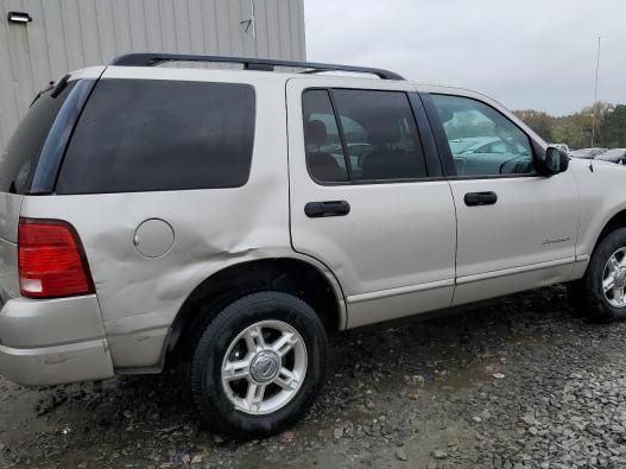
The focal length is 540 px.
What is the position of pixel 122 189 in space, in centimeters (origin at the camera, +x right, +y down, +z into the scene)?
(-81, -19, 232)

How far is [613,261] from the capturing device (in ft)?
13.4

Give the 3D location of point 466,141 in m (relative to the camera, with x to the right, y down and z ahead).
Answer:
(0.98, -0.59, 3.45)

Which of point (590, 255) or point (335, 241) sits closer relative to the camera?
point (335, 241)

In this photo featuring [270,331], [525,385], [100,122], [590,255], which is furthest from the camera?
[590,255]

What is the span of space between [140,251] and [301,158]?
36.5 inches

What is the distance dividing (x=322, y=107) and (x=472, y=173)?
107 cm

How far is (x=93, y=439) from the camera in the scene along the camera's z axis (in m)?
2.81

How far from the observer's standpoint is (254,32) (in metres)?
9.56

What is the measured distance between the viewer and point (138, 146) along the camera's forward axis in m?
2.40

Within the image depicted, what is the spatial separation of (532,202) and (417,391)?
4.70ft

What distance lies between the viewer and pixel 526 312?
14.7 feet

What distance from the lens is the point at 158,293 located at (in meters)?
2.39

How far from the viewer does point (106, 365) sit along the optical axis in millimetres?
2356

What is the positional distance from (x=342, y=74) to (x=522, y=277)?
1.75 metres

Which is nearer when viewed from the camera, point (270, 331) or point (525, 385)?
point (270, 331)

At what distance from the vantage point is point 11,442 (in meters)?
2.80

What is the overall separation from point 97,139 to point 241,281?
0.93m

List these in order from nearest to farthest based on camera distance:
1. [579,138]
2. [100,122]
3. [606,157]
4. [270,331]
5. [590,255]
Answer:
1. [100,122]
2. [270,331]
3. [590,255]
4. [606,157]
5. [579,138]

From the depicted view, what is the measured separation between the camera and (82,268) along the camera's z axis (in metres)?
2.23

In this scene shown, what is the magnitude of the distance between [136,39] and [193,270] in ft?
23.3

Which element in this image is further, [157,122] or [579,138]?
[579,138]

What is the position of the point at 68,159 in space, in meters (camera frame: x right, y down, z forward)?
(-1.03, -0.31, 2.27)
